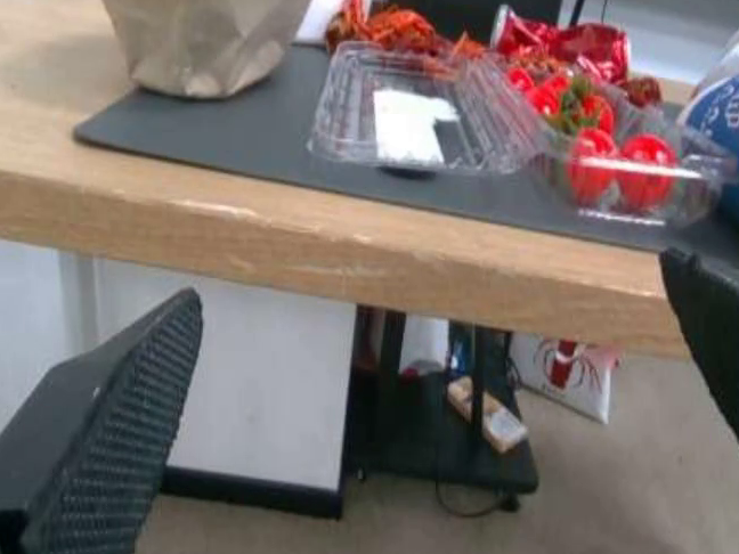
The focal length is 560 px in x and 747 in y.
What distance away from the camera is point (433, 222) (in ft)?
0.752

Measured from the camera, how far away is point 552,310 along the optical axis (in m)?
0.214

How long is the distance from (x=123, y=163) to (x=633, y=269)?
0.211 m

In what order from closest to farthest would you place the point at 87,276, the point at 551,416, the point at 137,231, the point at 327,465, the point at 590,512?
the point at 137,231 → the point at 87,276 → the point at 327,465 → the point at 590,512 → the point at 551,416

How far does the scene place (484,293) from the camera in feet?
0.699

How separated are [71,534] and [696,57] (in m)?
3.303

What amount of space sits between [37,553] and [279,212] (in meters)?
0.151

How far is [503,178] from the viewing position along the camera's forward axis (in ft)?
0.905

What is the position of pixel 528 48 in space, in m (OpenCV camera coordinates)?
(0.150, -0.161, 0.511)

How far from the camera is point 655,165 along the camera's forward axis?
0.236m

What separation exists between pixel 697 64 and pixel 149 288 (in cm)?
287.6

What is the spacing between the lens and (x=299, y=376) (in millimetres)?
988

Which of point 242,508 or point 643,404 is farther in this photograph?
point 643,404

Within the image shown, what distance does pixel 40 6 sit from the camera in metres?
0.444

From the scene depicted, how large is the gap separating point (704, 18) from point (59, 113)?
3186 mm

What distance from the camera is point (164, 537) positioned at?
0.998 m

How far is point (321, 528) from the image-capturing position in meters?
1.065

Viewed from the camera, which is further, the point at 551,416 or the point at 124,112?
the point at 551,416

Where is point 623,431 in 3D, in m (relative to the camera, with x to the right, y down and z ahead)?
(0.656, 0.300, 1.428)

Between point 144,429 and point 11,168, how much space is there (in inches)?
6.09

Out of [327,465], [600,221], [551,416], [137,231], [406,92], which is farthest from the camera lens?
[551,416]

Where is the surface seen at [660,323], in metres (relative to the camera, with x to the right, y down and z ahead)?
(0.114, 0.014, 0.214)

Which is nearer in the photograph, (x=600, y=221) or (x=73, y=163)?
(x=73, y=163)
